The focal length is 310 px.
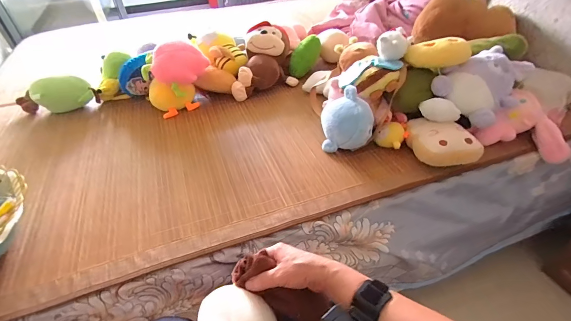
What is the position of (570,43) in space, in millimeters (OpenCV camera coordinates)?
(915, -376, 985)

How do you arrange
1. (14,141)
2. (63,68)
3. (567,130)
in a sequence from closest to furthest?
(14,141) < (567,130) < (63,68)

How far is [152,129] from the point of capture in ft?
3.174

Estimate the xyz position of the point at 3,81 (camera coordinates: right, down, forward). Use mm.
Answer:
(-1110, -309, 1205)

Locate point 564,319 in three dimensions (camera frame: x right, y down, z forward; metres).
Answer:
(0.980, 0.559, 1.078)

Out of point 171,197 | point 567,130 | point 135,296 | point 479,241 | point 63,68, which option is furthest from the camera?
point 63,68

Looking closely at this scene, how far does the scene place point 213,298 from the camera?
432 millimetres

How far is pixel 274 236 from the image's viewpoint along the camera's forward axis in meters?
0.663

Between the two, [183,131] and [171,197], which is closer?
[171,197]

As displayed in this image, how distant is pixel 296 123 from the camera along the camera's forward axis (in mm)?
975

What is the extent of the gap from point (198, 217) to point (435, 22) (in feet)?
3.409

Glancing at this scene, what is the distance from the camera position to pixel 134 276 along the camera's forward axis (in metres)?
0.592

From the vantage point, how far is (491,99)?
78.5cm

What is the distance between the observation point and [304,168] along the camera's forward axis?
2.645 feet

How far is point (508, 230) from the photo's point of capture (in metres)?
0.859

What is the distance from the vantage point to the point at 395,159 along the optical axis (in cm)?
82.3

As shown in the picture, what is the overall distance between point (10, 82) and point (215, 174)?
1.036 metres

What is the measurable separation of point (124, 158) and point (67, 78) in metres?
0.401

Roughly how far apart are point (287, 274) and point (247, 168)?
42.1 centimetres

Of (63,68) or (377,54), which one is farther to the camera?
(63,68)

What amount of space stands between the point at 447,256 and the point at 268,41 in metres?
0.932

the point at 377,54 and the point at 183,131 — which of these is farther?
the point at 183,131

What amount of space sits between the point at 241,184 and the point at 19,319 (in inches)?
18.93
